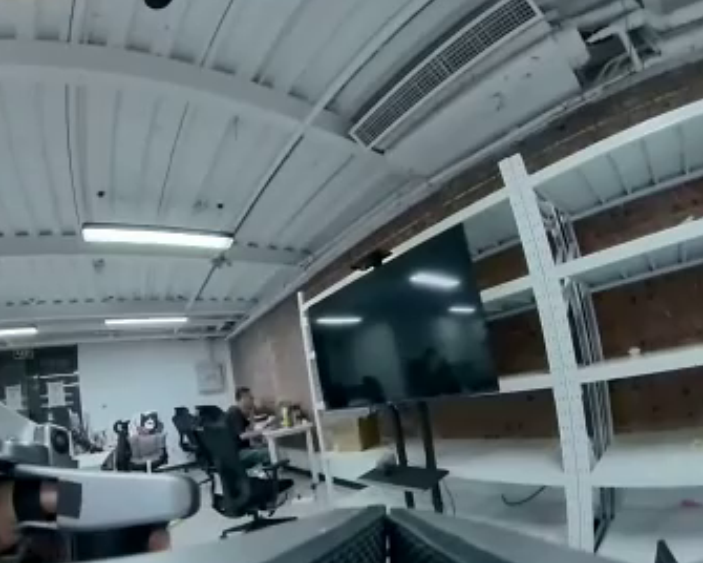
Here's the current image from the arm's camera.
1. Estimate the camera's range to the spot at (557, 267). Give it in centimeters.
111.8
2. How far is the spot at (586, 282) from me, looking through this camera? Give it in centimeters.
137.8
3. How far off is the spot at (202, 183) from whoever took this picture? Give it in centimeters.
251.8
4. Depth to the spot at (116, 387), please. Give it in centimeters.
444.1
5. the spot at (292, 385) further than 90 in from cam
Yes
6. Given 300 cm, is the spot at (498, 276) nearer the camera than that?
Yes
